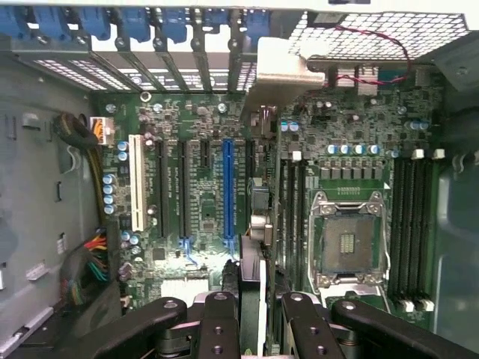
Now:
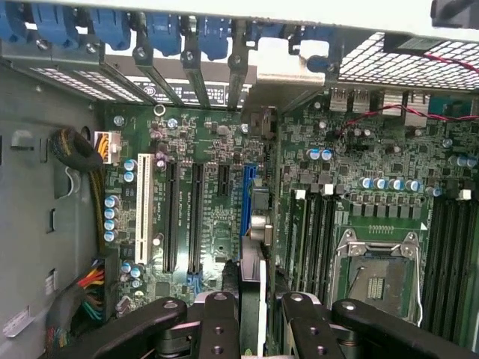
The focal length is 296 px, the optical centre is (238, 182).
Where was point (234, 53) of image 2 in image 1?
[195, 37]
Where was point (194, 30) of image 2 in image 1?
[161, 21]
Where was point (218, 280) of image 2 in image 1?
[207, 243]
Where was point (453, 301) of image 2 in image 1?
[418, 251]
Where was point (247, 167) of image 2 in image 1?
[225, 141]
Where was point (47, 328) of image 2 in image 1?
[61, 281]
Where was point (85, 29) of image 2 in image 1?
[76, 26]
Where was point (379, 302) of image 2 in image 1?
[351, 256]
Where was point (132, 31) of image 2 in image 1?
[112, 25]
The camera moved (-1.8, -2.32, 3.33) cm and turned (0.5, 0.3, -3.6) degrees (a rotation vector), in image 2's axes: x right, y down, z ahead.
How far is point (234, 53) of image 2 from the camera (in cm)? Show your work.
Same point in image 1: (195, 37)
Lens distortion: small
Without the rotation = (195, 37) rotated by (-0.5, -0.3, 3.6) degrees = (203, 38)
Parallax in x = 203 - 234 = -31 px
Pixels from centre = 203 - 238 = -35 px
Depth = (focal length · move right - pixels from centre · move ahead) / parallax = (296 · (-1.8) - (-35) · 3.33) / (-31) = (-532.8 - (-116.55)) / (-31) = -416.25 / (-31) = 13.4 cm
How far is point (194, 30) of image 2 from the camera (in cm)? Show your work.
Same point in image 1: (161, 21)
Lens distortion: small
Without the rotation = (161, 21) rotated by (-0.5, -0.3, 3.6) degrees = (170, 20)
Parallax in x = 170 - 194 = -24 px
Pixels from centre = 170 - 238 = -68 px
Depth = (focal length · move right - pixels from centre · move ahead) / parallax = (296 · (-1.8) - (-68) · 3.33) / (-24) = (-532.8 - (-226.44)) / (-24) = -306.36 / (-24) = 12.8 cm
